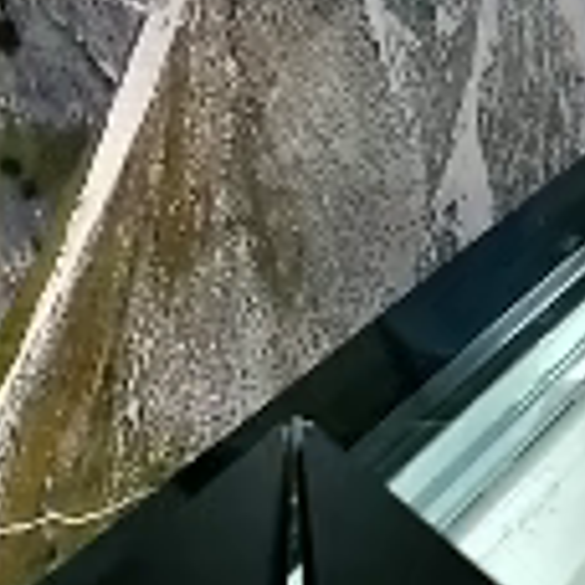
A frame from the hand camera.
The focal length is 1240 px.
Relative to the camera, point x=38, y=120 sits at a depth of 41.1 cm.
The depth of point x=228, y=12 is 45.8 cm.
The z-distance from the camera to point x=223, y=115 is 44.9 cm.
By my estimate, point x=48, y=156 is 41.0 cm from the camera.
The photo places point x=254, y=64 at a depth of 46.0 cm.
